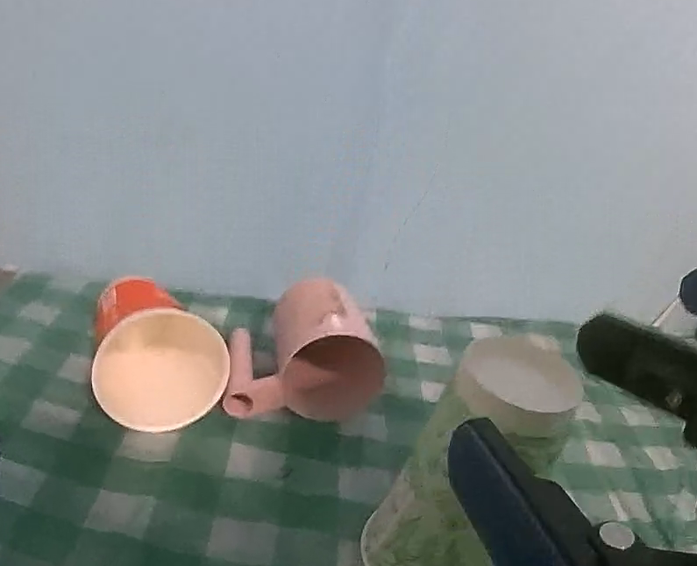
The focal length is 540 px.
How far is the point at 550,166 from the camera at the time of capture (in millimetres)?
511

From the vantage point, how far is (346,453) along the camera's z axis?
351 millimetres

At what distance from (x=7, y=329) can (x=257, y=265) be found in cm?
23.9

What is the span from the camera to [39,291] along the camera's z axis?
443mm

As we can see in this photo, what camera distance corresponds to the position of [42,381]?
13.29 inches

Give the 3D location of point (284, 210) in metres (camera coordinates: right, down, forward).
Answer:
(-0.058, -0.067, 0.492)

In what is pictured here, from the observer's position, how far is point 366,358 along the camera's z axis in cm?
38.1

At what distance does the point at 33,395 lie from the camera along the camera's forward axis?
32.2cm

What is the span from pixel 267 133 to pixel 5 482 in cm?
35.0

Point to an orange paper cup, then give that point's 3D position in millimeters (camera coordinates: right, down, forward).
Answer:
(157, 364), at (-129, 57, 348)

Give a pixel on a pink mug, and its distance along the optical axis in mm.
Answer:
[324, 360], 403 mm

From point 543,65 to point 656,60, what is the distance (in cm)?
15.0

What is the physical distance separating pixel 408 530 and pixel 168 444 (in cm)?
16.4

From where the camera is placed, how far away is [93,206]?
1.516 feet

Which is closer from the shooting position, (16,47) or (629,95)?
(16,47)

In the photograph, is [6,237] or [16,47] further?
[6,237]

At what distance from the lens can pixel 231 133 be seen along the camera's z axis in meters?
0.45

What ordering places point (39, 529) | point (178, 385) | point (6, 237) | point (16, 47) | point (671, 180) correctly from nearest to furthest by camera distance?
point (39, 529), point (178, 385), point (16, 47), point (6, 237), point (671, 180)

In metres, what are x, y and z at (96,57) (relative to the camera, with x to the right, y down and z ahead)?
(-0.213, -0.200, 0.403)
